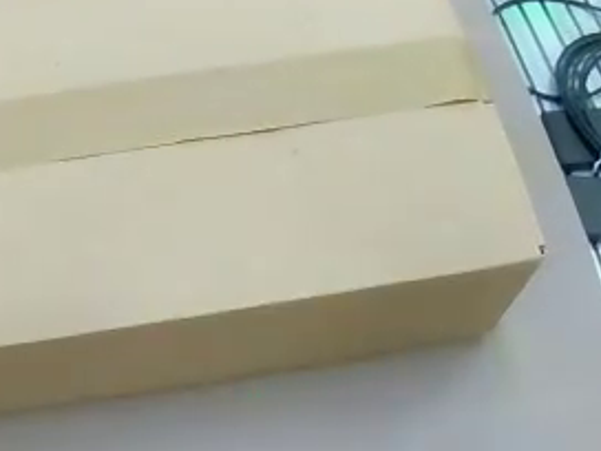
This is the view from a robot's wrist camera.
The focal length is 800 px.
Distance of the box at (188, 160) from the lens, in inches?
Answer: 16.1
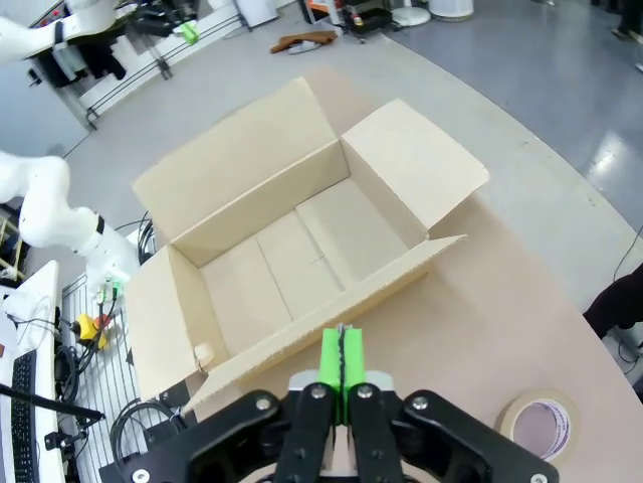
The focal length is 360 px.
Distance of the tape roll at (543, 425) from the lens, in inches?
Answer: 14.9
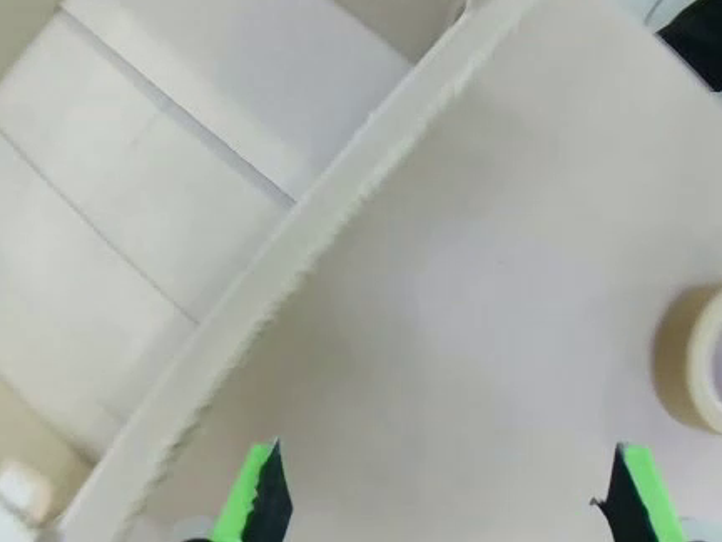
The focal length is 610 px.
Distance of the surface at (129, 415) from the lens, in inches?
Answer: 14.2
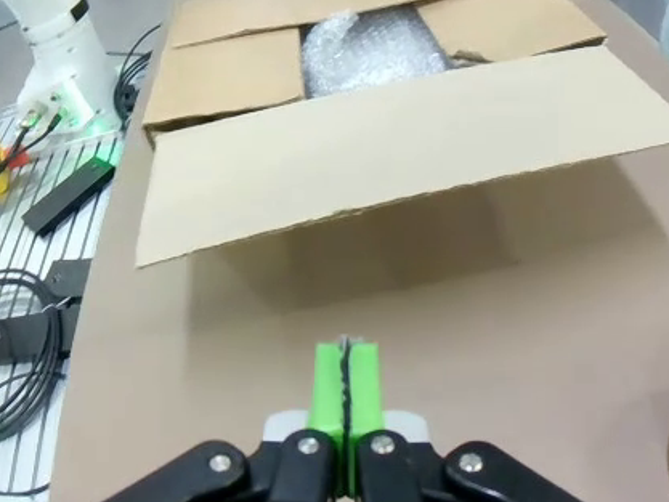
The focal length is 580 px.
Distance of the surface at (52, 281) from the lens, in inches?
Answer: 25.4
